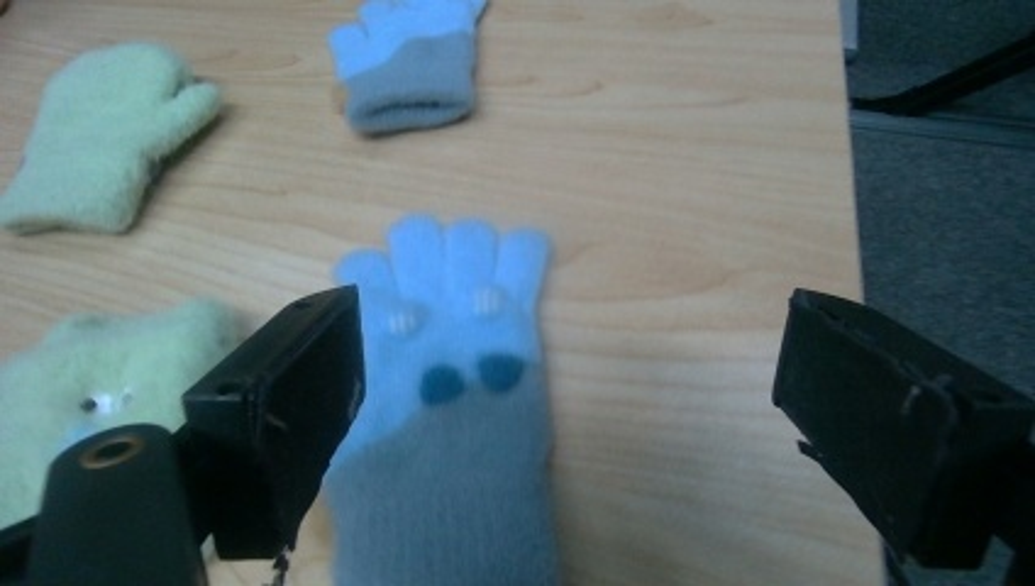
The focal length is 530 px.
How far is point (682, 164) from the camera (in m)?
0.22
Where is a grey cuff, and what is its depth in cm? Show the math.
Pixel: (408, 57)
Opposite edges: (349, 93), (472, 76)
Size in the image = √((472 - 349)² + (93 - 76)²) = 124 px
Real size ≈ 5.6 cm
Depth = focal length × real size / size in the image = 530 × 5.6 / 124 = 23.9 cm
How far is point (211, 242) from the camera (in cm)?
21.7
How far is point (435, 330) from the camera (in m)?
0.17
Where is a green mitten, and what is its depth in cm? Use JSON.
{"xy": [106, 135], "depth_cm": 23.5}
